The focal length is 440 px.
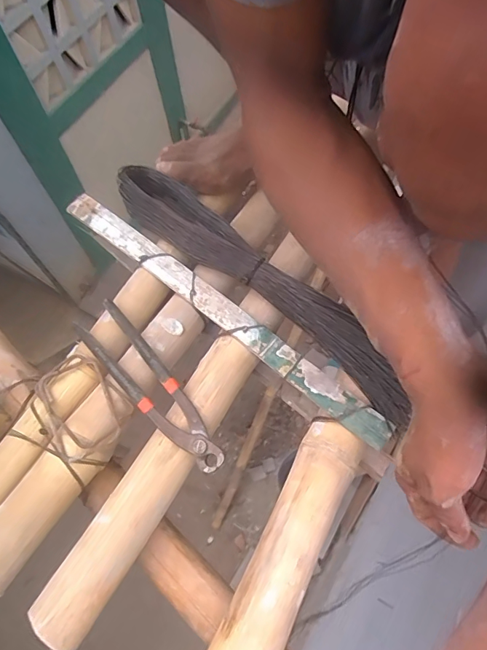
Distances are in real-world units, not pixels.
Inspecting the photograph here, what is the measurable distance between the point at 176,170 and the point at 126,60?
6.908 ft

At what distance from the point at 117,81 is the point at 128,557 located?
2.430m

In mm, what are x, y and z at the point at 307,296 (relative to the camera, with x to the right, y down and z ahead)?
(68, -31, 473)

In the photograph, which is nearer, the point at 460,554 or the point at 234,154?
the point at 234,154

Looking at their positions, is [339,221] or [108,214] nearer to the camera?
[339,221]

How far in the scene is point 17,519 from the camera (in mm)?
402

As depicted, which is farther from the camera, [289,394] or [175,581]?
[289,394]

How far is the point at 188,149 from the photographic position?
0.566 metres

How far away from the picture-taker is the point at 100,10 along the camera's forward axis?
1971 mm

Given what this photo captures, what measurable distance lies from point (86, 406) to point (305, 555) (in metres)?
0.260

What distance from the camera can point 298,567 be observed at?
0.402 meters

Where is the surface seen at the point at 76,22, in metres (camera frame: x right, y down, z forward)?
(-0.722, -1.303, 1.903)

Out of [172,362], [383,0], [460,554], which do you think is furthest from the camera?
[460,554]

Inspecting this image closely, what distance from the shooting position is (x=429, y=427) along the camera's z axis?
0.304 metres

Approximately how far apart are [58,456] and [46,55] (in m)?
2.018

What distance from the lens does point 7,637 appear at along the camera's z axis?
1995mm

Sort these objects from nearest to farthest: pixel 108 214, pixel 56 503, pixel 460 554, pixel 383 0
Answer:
pixel 383 0
pixel 56 503
pixel 108 214
pixel 460 554

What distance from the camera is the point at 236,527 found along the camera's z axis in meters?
2.466

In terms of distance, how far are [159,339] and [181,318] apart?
3.5cm

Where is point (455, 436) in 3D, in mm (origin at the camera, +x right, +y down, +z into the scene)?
(141, 74, 297)

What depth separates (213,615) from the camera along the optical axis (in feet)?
1.412

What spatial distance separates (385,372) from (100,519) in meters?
0.303

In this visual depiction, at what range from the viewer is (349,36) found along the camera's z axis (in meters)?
0.302
